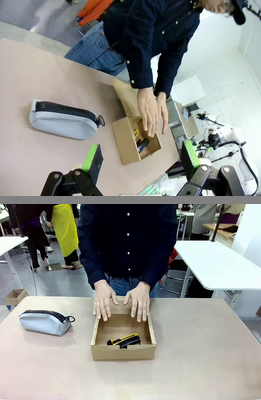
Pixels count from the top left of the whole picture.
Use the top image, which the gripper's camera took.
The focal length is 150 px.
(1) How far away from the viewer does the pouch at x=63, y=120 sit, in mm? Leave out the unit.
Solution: 363
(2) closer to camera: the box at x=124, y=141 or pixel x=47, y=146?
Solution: pixel x=47, y=146
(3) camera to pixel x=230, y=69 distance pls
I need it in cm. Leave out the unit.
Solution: 288.1
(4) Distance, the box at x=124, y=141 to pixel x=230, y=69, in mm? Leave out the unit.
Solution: 3434
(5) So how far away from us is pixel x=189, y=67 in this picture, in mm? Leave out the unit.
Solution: 3178
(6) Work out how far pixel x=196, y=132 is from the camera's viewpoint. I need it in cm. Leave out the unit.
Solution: 249.0
